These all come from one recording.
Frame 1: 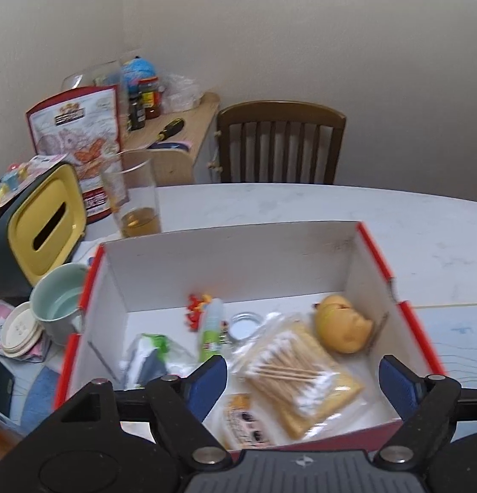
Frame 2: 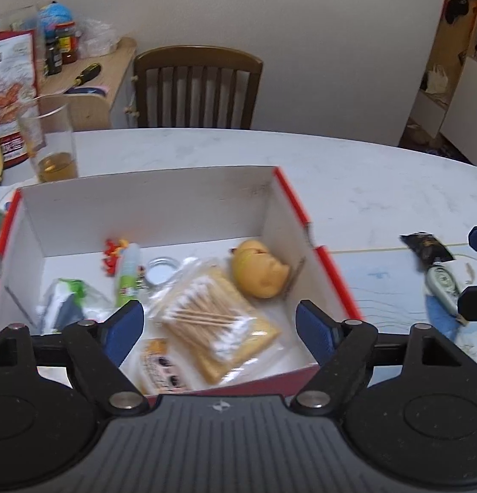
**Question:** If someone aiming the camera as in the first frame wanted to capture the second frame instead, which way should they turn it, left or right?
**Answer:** Right

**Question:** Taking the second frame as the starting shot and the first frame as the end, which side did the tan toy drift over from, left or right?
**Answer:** Left

